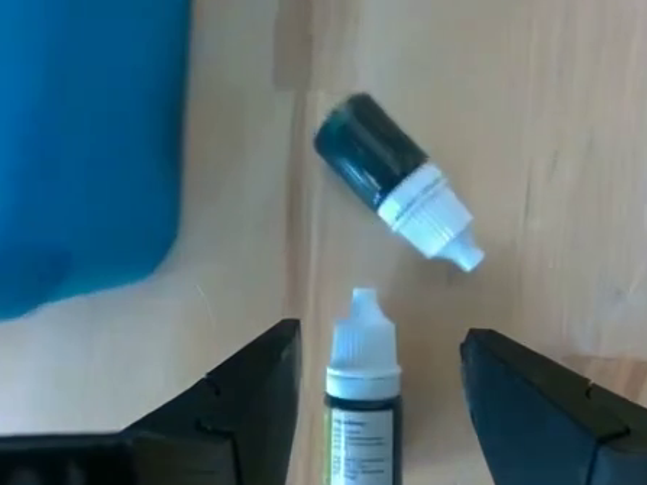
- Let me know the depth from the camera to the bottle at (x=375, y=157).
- about 11.5 cm
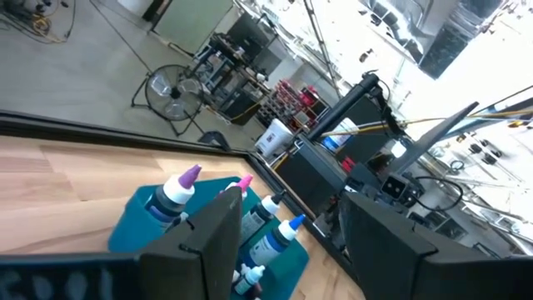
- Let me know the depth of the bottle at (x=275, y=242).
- about 39.6 cm
